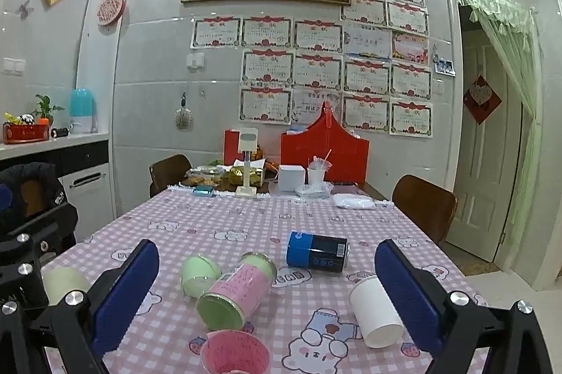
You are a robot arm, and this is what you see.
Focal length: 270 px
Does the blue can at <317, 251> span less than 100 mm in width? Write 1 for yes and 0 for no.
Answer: 1
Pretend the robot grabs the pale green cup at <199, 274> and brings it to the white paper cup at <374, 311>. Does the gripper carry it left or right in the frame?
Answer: right
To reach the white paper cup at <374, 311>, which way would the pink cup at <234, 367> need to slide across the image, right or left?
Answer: right
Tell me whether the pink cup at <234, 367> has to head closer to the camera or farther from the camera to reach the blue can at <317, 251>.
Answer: farther
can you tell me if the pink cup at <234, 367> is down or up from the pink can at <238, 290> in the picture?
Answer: down
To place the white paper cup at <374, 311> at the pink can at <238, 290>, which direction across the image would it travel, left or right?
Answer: left
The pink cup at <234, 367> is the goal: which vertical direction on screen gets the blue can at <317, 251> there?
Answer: down
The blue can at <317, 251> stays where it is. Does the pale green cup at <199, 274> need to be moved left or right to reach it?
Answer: right
